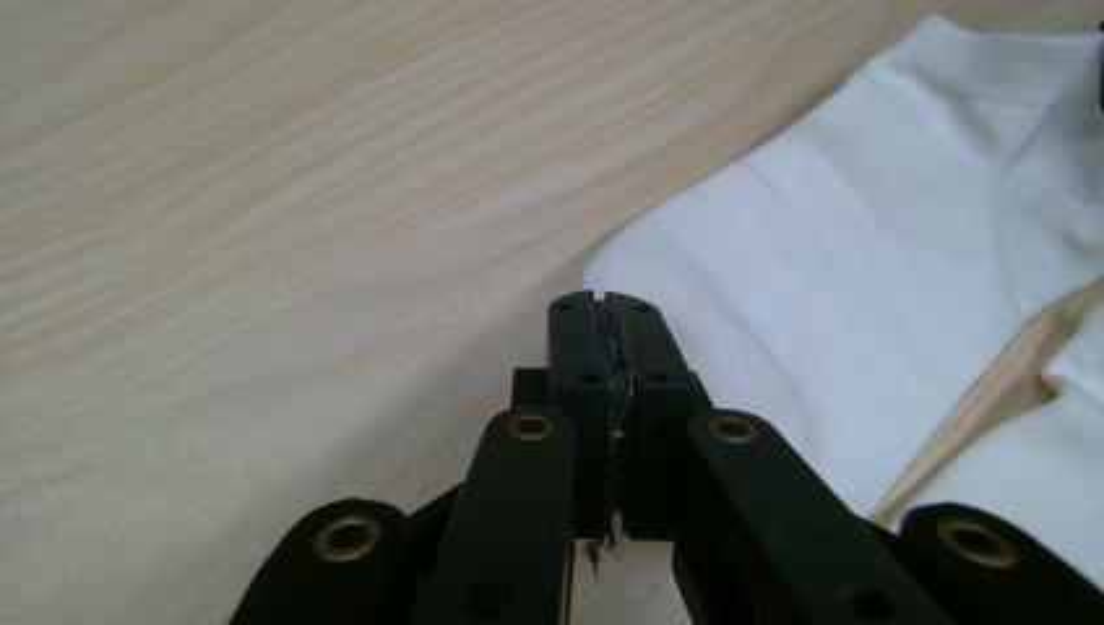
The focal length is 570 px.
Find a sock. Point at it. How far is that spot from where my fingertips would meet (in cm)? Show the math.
Where the fingertips would meet: pixel (600, 350), depth ≈ 11.4 cm
Sock: pixel (844, 269), depth ≈ 14.8 cm
Ahead = object depth - fingertip depth = 14.8 - 11.4 = 3.4 cm
Right of the fingertips ≈ 6.8 cm
Down from the fingertips ≈ -1.9 cm
Total distance = √(ahead² + right² + down²) = √(3.4² + 6.8² + (-1.9)²) = 7.8 cm
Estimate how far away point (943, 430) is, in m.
0.141
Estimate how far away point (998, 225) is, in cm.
16.3
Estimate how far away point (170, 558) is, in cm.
10.7
